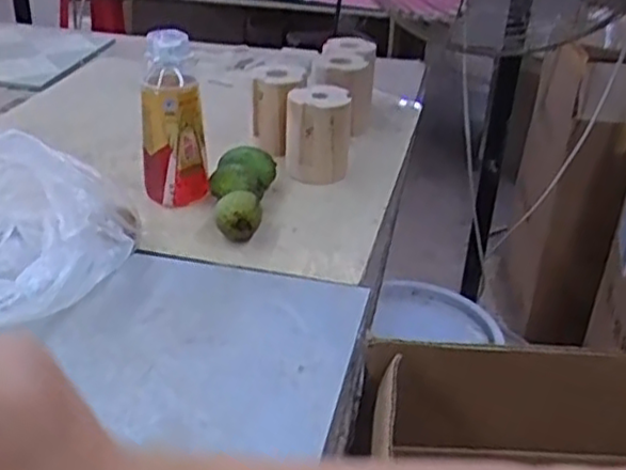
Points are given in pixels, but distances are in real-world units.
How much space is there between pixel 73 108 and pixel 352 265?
555 mm

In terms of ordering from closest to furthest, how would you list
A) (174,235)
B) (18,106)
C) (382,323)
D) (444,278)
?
1. (174,235)
2. (18,106)
3. (382,323)
4. (444,278)

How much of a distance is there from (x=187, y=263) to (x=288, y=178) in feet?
0.696

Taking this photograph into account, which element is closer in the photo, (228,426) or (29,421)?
(29,421)

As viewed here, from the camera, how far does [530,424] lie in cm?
66.5

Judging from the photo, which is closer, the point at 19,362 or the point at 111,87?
the point at 19,362

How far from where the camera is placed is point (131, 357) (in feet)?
1.962

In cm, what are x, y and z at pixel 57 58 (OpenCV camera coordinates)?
(-45.1, -31.1, 127.8)

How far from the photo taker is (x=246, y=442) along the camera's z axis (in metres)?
0.539

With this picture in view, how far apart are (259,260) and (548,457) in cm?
33.4

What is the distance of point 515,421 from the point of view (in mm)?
663

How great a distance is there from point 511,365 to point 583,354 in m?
0.059

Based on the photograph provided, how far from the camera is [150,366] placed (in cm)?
59.2

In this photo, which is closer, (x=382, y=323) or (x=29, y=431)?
(x=29, y=431)

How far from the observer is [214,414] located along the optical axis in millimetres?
555

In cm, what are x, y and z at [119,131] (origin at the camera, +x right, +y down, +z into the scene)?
(-26.3, -14.0, 98.8)

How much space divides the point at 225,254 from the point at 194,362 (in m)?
0.179

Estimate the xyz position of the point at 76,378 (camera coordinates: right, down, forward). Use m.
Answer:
(-0.188, 0.114, 0.577)

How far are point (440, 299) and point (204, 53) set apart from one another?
61.2 cm

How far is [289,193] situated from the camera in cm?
87.0

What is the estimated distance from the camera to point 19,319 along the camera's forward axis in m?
0.610

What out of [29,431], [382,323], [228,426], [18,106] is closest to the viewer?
[29,431]

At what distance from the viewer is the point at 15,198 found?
713mm
